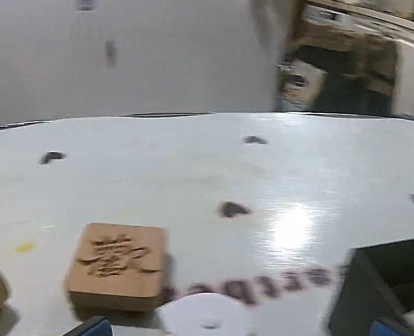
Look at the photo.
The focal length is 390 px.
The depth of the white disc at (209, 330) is 21.8 cm.
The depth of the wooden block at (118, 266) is 25.6 cm.
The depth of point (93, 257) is 26.1 cm.
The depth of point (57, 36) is 111.2 cm.
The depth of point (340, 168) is 46.3 cm.
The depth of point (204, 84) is 129.8 cm.
